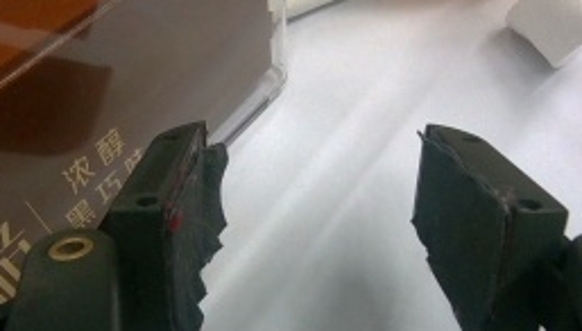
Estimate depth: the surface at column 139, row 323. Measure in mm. It's roughly 69 millimetres from the lens.
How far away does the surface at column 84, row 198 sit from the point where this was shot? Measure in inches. Estimated at 4.3 inches.
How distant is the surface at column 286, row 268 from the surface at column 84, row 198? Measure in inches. They're about 2.0 inches apart.
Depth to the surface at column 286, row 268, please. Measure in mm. About 125 millimetres.
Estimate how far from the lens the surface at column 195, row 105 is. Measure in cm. Estimated at 13.0 centimetres.
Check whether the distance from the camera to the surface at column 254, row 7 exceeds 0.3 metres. No.
